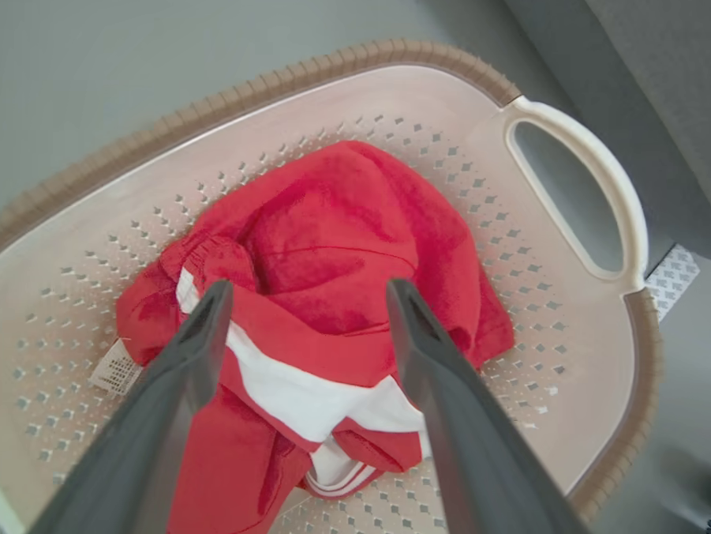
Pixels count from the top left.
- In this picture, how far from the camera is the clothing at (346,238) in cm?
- 19.7cm, roughly.
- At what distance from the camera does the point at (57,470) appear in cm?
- Around 17.5cm.
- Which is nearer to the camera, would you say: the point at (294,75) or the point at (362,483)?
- The point at (294,75) is the nearer one.
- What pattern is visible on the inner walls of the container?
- Rows of small, diamond-like holes.
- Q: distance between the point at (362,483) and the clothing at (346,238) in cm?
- approx 16.0cm
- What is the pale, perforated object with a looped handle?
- It is a plastic laundry basket.
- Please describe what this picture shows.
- Two gripper fingers are positioned above a cream plastic basket with a tan rim, which holds a crumpled red and white garment and rests on a grey surface.
